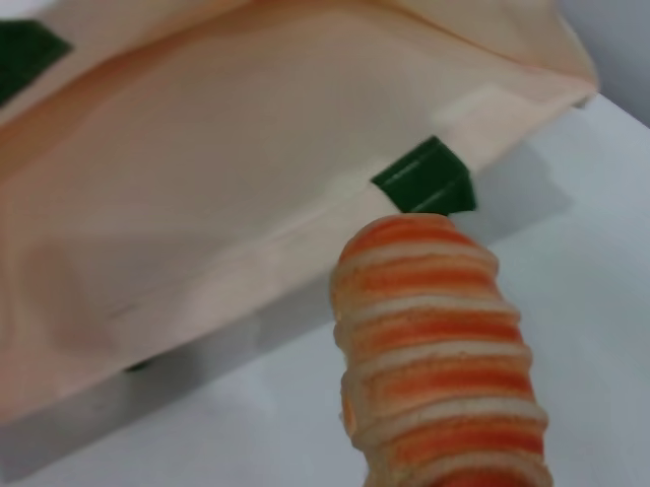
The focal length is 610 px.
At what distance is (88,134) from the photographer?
340 mm

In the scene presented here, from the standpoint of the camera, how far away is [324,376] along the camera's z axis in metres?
0.302

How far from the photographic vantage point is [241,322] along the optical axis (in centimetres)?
31.5

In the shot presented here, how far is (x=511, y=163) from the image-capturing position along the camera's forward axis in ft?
1.238

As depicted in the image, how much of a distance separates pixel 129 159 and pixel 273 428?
162mm

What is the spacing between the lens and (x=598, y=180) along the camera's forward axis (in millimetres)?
372

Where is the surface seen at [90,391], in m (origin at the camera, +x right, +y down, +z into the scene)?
(-0.114, 0.070, 0.295)

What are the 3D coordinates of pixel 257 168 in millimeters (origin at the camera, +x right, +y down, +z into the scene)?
(-41, -41, 334)

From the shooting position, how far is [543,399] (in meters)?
0.300

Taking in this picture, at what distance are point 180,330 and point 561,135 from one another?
0.262m

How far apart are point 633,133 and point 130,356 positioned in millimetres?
328

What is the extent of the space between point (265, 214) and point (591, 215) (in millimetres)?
188

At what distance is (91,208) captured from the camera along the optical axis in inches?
12.72

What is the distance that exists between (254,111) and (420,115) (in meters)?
0.093

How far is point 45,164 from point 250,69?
124mm

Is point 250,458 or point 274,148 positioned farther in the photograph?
point 274,148

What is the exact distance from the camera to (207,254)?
312 mm

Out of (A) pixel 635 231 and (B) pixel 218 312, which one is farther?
(A) pixel 635 231

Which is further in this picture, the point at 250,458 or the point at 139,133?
the point at 139,133

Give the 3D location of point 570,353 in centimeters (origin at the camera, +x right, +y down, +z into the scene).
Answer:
(12.0, 5.5, 31.3)

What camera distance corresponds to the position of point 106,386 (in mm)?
296
